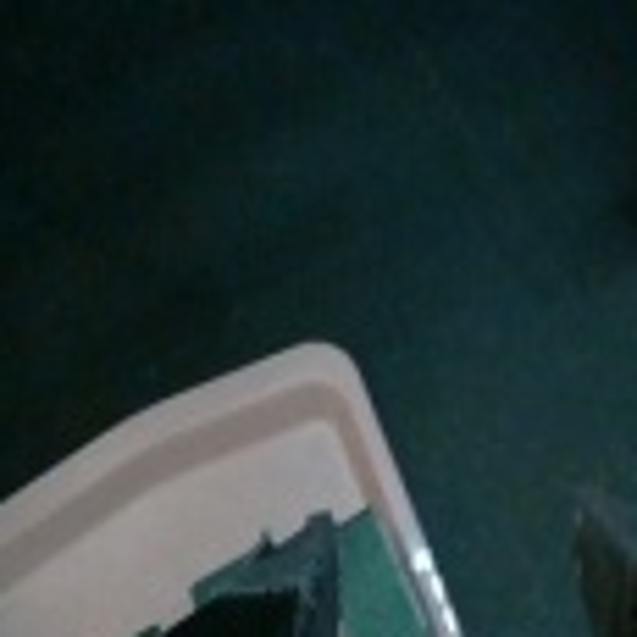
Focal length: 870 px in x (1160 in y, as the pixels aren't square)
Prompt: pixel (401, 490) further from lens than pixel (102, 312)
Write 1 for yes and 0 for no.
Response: 0

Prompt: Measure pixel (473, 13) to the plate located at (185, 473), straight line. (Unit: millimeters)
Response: 214 mm

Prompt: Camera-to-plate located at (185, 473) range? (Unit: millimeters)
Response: 311 mm

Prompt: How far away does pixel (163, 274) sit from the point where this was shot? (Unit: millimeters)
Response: 363 mm

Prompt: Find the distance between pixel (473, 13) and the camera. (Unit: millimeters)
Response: 411 mm

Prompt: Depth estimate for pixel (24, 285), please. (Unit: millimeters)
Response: 373 mm

